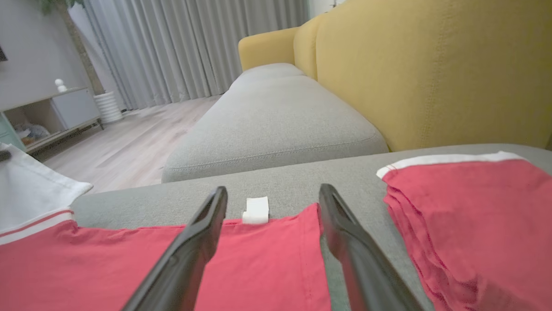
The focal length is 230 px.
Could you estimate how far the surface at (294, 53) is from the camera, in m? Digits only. 2.5
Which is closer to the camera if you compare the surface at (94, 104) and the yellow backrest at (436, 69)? yellow backrest at (436, 69)
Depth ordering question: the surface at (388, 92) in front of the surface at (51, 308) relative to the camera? No
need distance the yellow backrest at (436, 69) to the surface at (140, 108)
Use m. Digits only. 4.0
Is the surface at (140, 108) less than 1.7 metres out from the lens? No
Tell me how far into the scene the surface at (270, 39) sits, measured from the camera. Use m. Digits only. 2.5
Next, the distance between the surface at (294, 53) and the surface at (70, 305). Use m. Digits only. 2.6
